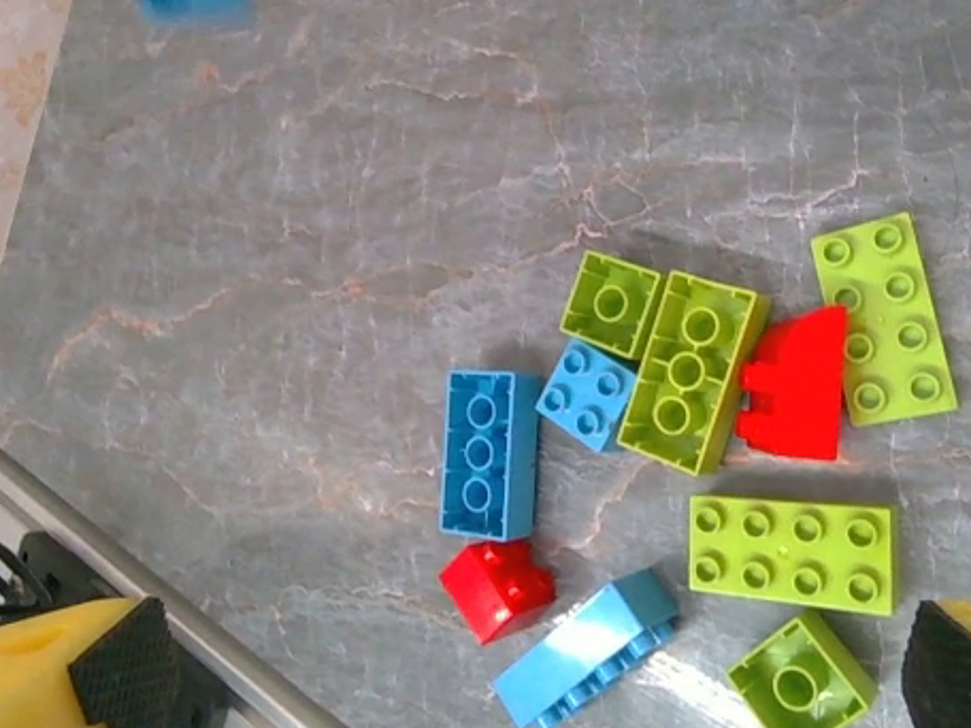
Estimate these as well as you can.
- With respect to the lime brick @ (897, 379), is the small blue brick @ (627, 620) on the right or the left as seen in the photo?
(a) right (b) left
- b
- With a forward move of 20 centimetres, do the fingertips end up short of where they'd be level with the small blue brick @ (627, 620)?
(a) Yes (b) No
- b
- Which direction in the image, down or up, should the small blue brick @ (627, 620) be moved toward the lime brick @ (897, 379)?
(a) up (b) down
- a
